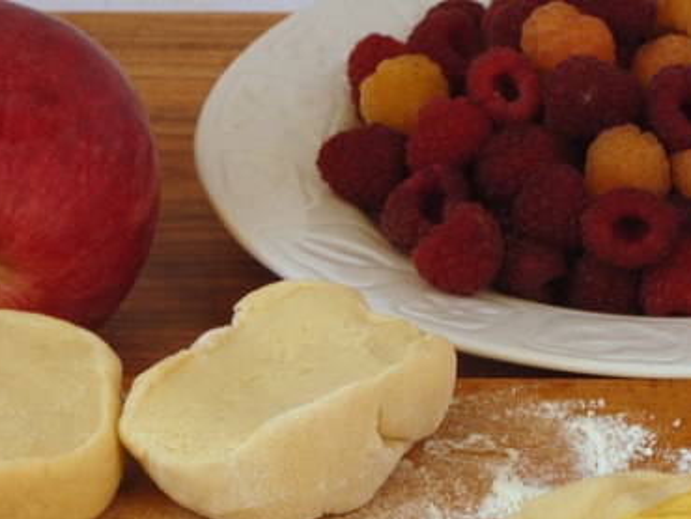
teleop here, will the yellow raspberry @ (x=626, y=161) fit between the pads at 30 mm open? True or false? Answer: True
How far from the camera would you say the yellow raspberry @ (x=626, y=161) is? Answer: 603 mm
